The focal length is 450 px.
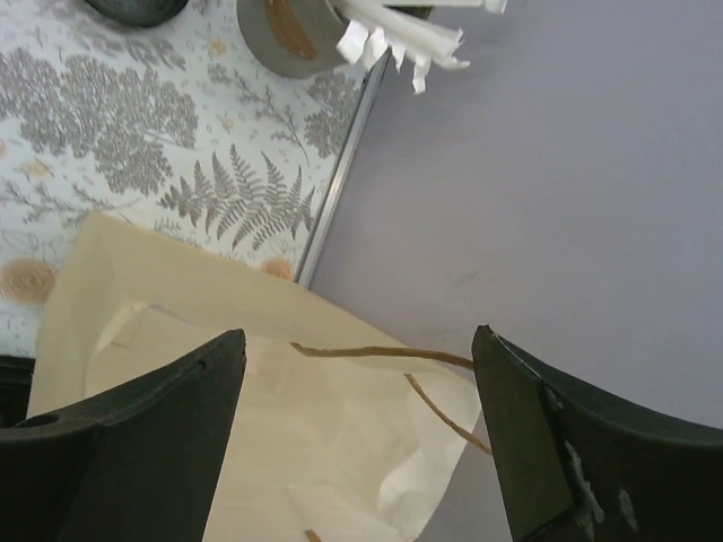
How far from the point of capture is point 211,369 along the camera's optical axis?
0.115 metres

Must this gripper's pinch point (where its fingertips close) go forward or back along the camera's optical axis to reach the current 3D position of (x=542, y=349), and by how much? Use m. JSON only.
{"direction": "forward", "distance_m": 0.153}

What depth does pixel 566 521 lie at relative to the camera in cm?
8.0

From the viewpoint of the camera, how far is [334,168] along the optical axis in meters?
0.492

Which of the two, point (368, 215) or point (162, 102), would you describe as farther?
point (368, 215)

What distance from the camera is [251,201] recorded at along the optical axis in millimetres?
448

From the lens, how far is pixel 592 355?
0.902 ft

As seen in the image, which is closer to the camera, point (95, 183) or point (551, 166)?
point (551, 166)

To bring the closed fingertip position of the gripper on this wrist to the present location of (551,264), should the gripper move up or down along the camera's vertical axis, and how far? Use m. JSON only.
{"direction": "up", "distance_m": 0.027}

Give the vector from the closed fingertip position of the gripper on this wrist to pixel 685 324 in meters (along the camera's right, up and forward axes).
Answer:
(0.179, -0.008, 0.092)

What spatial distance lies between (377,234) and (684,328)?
0.285 meters

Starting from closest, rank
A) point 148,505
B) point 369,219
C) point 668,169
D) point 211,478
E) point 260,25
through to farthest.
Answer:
point 148,505 < point 211,478 < point 668,169 < point 260,25 < point 369,219

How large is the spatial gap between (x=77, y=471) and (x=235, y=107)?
0.409m

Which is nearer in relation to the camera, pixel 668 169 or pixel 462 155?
pixel 668 169

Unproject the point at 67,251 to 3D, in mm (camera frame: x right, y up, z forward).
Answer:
(-250, 21, 372)

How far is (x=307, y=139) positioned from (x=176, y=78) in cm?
13.5

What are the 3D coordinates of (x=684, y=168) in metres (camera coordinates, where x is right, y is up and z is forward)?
(0.191, 0.063, 0.260)

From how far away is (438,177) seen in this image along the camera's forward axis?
16.41 inches

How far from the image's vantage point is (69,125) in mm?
352

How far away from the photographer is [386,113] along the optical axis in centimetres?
49.8

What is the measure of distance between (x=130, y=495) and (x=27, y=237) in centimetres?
36.8

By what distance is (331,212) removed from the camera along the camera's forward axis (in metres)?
0.507

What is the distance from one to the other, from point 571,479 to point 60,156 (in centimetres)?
41.5

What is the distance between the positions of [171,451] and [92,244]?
0.308m

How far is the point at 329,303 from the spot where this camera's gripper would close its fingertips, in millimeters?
335

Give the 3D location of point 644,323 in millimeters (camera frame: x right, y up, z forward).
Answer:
(165, -28, 256)

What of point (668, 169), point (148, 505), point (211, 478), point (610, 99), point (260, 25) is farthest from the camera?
point (260, 25)
